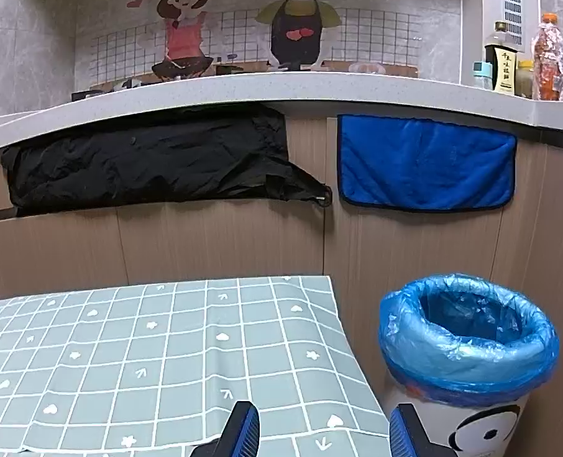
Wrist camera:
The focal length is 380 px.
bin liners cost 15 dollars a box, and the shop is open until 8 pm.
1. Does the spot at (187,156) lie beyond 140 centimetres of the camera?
nope
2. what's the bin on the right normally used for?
it's for throwing away trash.
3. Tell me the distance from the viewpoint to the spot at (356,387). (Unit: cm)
37.1
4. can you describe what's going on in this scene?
it looks like a kitchen area, with a light counter above wood-look cabinet fronts and some bottles at the right end. a black cloth-like item and a blue cloth hang below the counter, and cartoon figures decorate the wall behind it. in front there's a table with a pale green checked cover, next to a bin with a blue plastic liner.
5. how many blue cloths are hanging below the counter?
just one
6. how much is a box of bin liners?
a box of bin liners costs 15 dollars.
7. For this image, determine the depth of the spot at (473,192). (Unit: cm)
67.3
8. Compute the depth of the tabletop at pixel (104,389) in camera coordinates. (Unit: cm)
34.7
